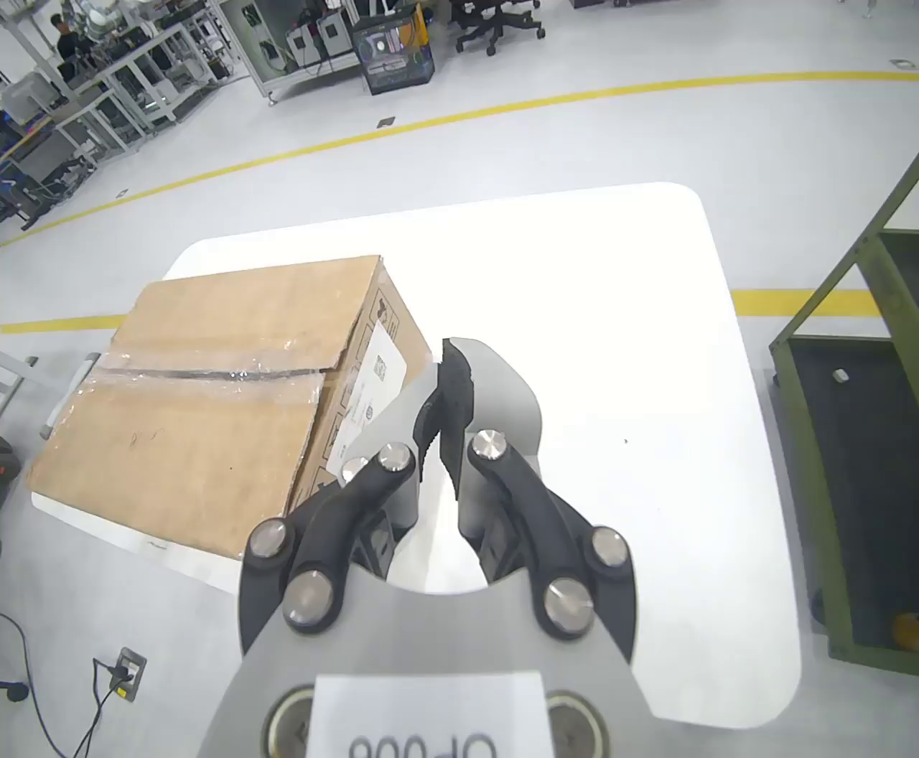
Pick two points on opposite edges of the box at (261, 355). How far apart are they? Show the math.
True size ≈ 25.5 cm
Endpoints: (125, 524), (339, 260)
Apparent size = √((339 − 125)² + (524 − 260)²) = 340 px
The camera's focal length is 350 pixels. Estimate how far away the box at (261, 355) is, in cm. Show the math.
Distance = focal length × true size / apparent size = 350 × 25.5 / 340 = 26.2 cm
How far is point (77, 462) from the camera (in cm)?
26.9
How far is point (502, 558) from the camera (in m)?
0.08
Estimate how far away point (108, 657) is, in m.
0.92
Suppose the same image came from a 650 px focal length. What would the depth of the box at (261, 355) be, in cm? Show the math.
Distance = focal length × true size / apparent size = 650 × 25.5 / 340 = 48.8 cm
